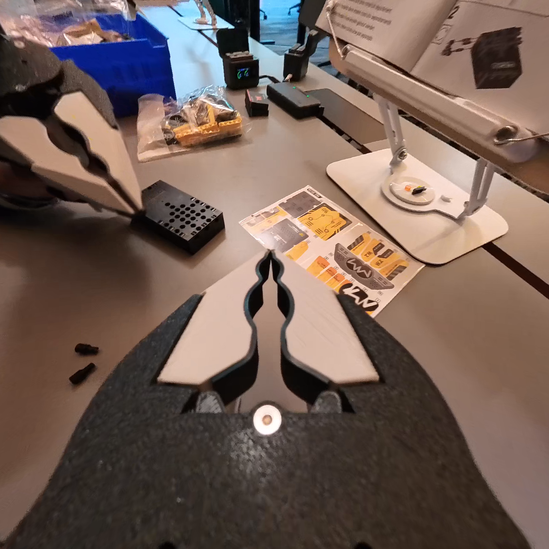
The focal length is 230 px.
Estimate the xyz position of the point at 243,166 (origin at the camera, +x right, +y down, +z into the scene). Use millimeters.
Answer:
(-50, -172, 366)

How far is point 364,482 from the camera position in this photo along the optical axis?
0.043 m

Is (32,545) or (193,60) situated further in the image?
(193,60)

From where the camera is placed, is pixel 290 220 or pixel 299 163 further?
pixel 299 163

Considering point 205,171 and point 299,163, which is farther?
point 299,163

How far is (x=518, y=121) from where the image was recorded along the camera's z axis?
0.154 meters

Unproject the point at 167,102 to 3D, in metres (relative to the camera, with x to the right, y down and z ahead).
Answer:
(-0.198, -0.317, 0.425)

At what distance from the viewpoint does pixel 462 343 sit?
0.712ft

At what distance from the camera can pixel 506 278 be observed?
0.262 m

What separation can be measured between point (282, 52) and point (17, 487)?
440.9cm

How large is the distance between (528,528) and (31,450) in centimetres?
33.3

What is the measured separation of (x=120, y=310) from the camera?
0.220 metres

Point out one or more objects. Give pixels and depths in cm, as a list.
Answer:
- sticker sheet (330, 246): 27.9 cm
- black perforated block (181, 217): 26.1 cm
- raised open instruction booklet (415, 35): 19.9 cm

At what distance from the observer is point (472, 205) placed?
0.281 m

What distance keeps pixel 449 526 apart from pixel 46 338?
0.924ft

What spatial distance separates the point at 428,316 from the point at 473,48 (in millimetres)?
217

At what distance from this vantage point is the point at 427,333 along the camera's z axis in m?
0.221

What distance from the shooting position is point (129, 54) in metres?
0.373
